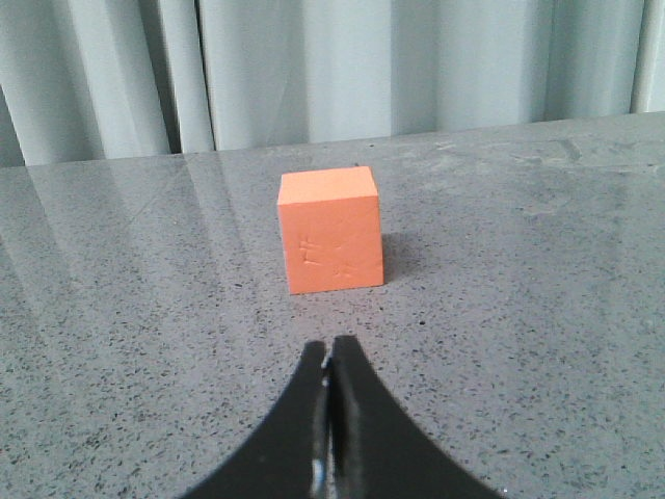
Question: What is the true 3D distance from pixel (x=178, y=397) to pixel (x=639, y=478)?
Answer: 7.6 inches

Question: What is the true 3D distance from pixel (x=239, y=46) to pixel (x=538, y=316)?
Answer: 18.9 inches

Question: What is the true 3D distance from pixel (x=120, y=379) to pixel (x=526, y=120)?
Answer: 22.2 inches

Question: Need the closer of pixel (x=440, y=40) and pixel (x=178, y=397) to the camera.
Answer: pixel (x=178, y=397)

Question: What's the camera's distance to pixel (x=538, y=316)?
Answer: 10.8 inches

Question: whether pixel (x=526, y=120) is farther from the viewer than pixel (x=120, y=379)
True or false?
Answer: true

